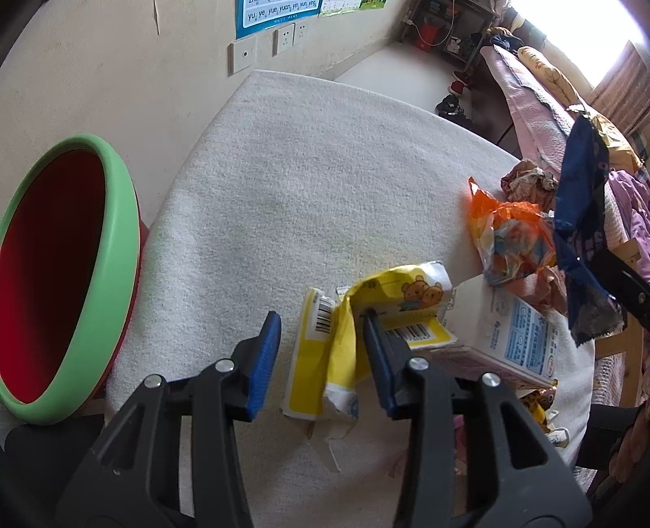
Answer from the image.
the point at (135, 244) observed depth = 12.3 cm
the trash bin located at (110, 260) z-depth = 9.9 cm
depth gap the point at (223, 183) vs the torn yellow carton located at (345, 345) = 6.7 cm
